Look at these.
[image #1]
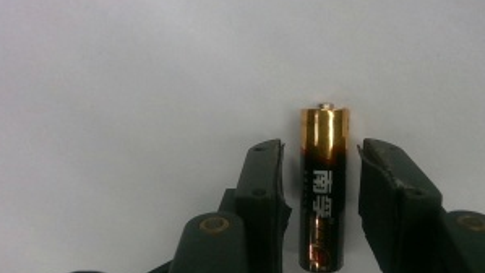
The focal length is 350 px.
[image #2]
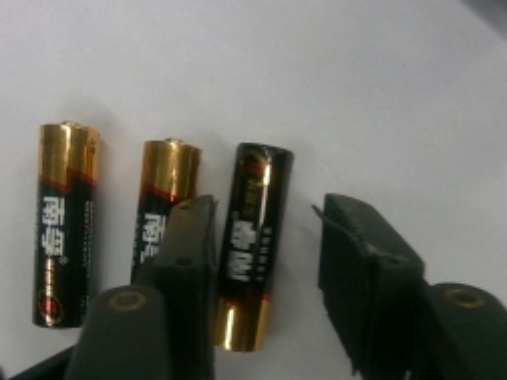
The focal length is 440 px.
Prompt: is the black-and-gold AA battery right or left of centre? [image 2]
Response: left

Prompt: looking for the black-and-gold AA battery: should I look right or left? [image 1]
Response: right

